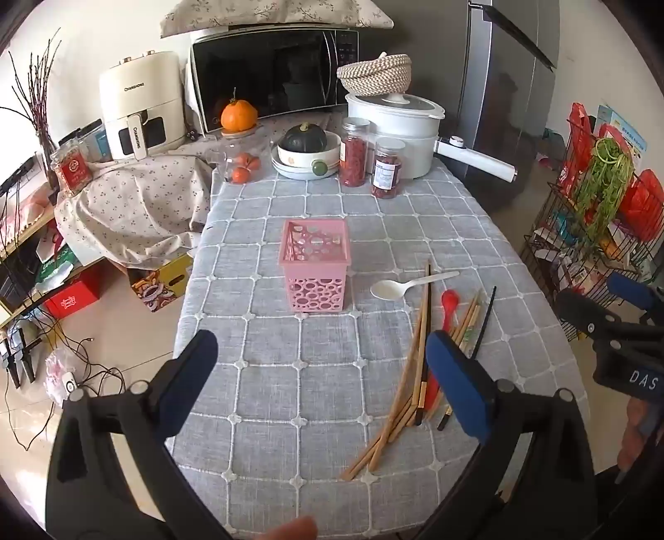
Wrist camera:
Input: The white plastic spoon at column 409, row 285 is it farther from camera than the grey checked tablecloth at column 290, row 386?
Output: yes
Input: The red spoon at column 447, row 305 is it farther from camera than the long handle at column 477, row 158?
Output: no
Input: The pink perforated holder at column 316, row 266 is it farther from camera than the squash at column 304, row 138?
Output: no
